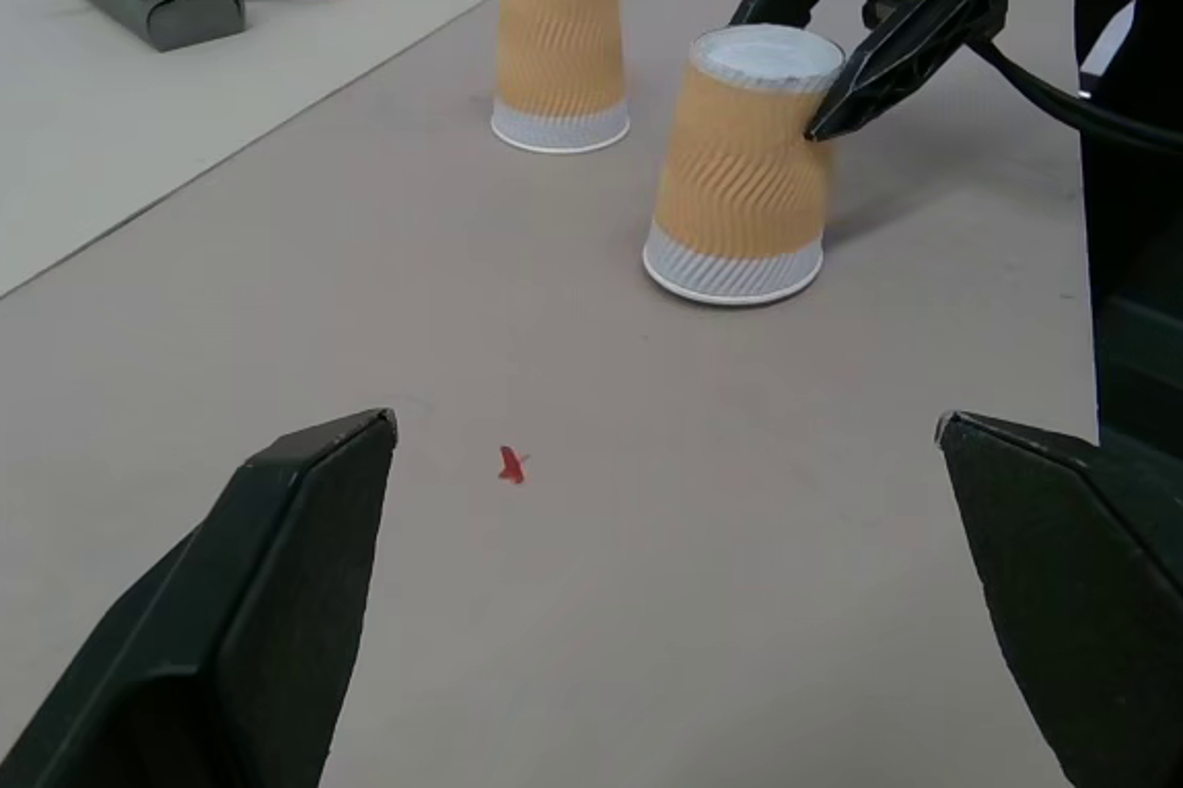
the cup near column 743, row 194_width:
5.8 cm.
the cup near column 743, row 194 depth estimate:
28.8 cm.
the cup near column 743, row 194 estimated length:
10.1 cm.
